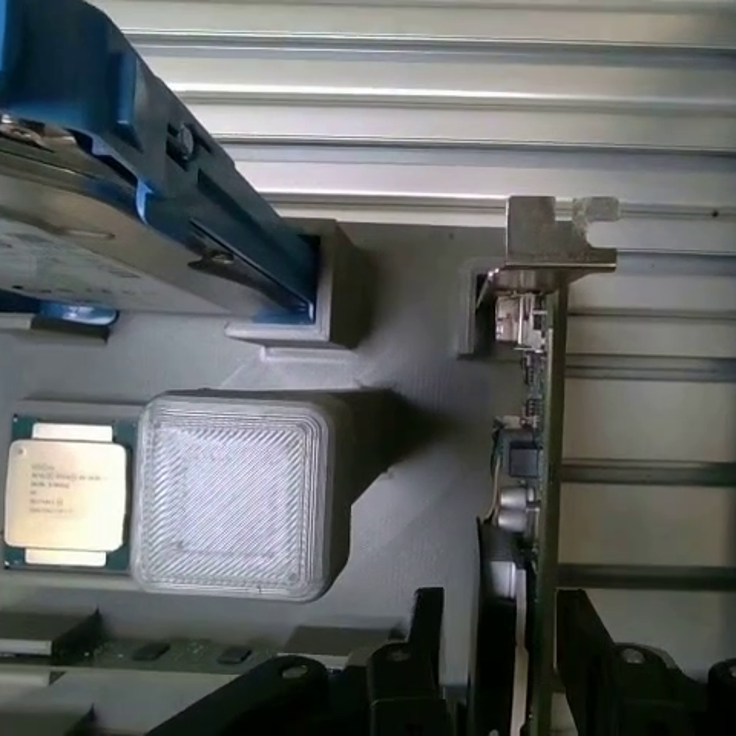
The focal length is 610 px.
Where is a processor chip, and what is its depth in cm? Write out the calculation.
Pixel: (65, 486)
Edges: (64, 549), (68, 441)
Size in pixels = sqrt((68 - 64)^2 + (549 - 441)^2) = 108 px
Physical size: about 3.7 cm
Depth = focal length * physical size / size in pixels = 610 * 3.7 / 108 = 20.9 cm
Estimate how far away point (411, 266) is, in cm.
22.6
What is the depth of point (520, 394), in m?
0.225
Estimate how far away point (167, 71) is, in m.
0.234
